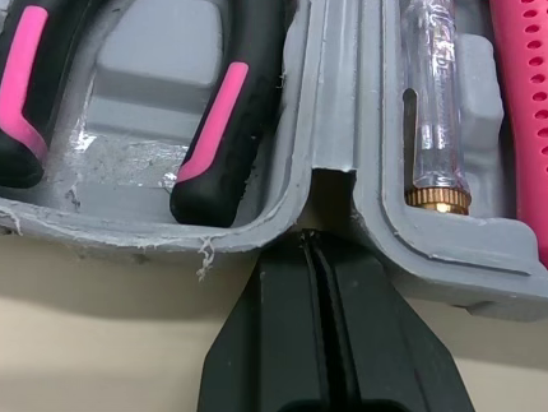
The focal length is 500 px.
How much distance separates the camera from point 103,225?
2.91 inches

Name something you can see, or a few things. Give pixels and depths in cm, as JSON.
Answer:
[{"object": "tool case", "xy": [335, 51], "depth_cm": 9.6}]

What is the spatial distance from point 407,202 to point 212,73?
0.150 feet

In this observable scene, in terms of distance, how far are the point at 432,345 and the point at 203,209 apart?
0.04 metres

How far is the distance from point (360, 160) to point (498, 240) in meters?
0.03

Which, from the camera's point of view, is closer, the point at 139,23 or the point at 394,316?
the point at 394,316

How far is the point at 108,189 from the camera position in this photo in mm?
95

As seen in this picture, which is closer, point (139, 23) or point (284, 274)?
point (284, 274)

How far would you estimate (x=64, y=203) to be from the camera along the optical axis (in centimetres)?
9.3

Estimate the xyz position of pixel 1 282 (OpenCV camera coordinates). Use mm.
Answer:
(-48, 13, 88)

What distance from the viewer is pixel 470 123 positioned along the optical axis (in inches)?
4.11

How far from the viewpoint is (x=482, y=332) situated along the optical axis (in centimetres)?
9.6

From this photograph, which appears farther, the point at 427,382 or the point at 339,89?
the point at 339,89

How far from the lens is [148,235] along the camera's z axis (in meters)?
0.07

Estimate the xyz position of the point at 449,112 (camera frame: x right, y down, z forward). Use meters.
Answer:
(0.034, -0.018, 0.097)

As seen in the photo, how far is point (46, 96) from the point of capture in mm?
86

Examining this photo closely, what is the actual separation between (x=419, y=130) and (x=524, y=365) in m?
0.05

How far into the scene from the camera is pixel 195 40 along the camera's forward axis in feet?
0.34
